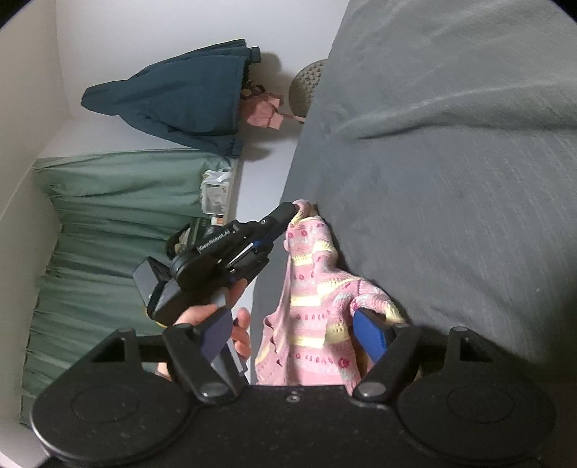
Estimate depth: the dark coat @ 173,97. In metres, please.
Roughly 0.990 metres.
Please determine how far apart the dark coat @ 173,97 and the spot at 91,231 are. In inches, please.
Roughly 45.8 inches.
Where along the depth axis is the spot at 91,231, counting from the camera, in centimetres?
Roughly 150.0 centimetres.
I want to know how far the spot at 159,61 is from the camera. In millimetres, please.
Roughly 1070 millimetres.
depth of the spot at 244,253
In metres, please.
Roughly 0.269 metres.
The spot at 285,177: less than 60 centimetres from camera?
No.
